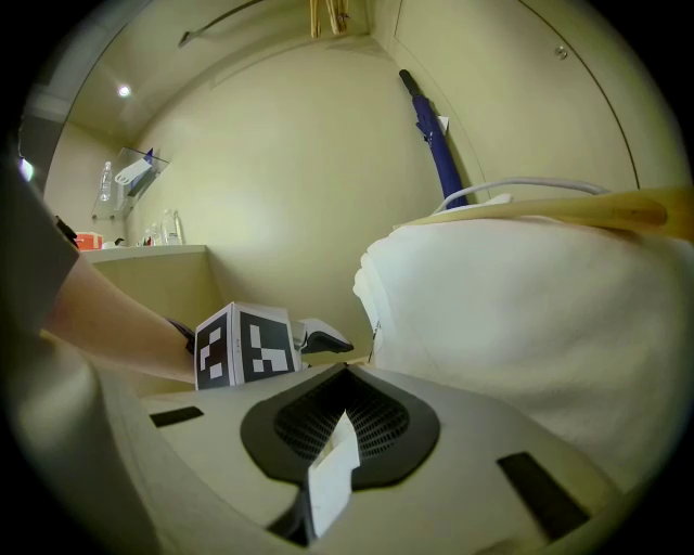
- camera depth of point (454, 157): 37.4 centimetres
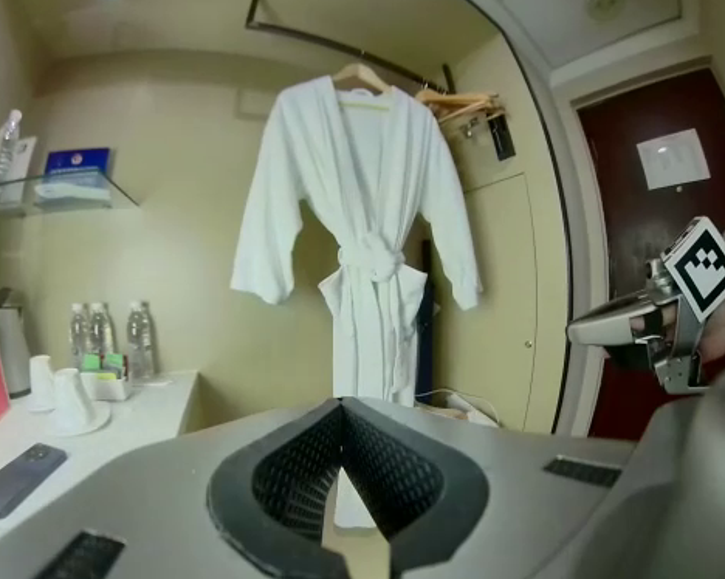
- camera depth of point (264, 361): 68.5 centimetres
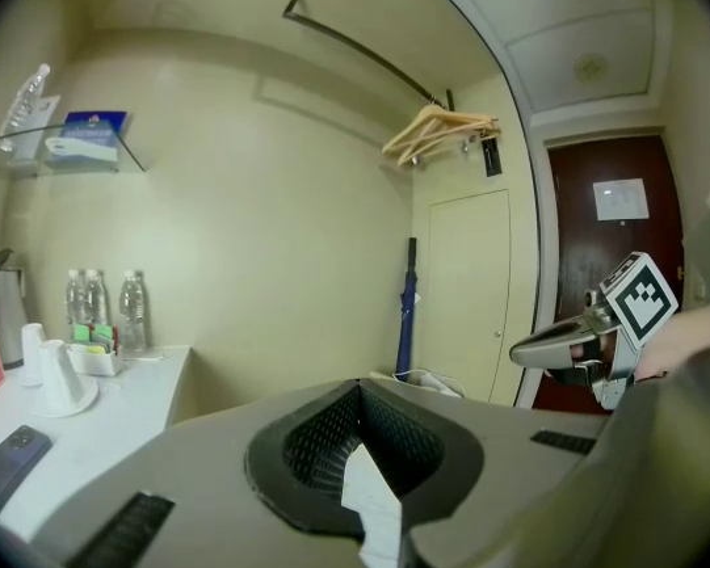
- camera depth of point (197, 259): 47.4 centimetres
